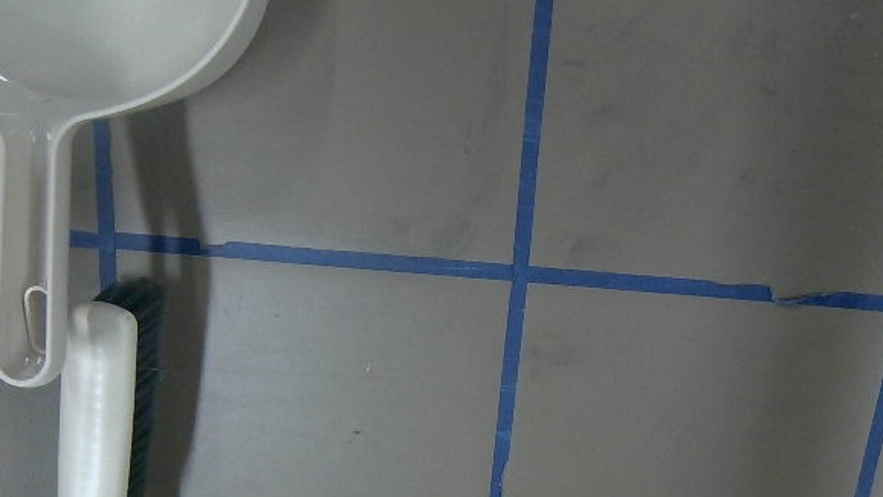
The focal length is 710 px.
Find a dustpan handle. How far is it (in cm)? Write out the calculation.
Position in the image: (35, 153)
Opposite edges: (36, 124), (36, 386)
Size in pixels = 386 − 124 = 262 px
Real size ≈ 12.5 cm
Distance from the camera = focal length × real size / size in pixels = 710 × 12.5 / 262 = 33.9 cm
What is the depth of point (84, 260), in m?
0.42
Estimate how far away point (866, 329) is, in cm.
43.3
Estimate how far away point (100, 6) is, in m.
0.38
